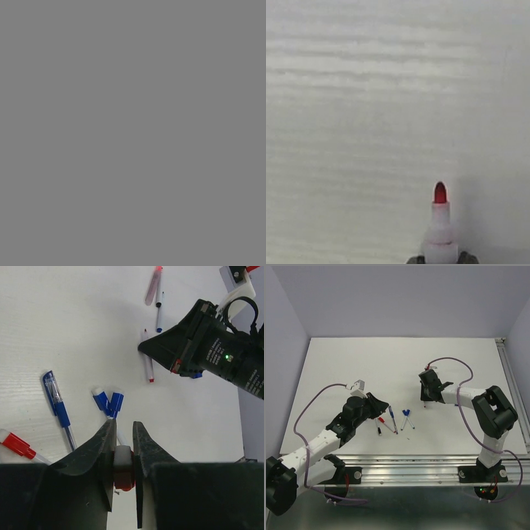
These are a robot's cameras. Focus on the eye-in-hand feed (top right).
[request] Estimate the distance between the camera and the spot at x=440, y=84.
[reply] 5.7 in
[request] Estimate the distance between the camera and the spot at x=504, y=23.
[reply] 5.4 in
[request] Estimate the distance between the camera and the spot at x=468, y=212.
[reply] 5.7 in
[request] Estimate the distance between the camera and the spot at x=386, y=76.
[reply] 5.8 in
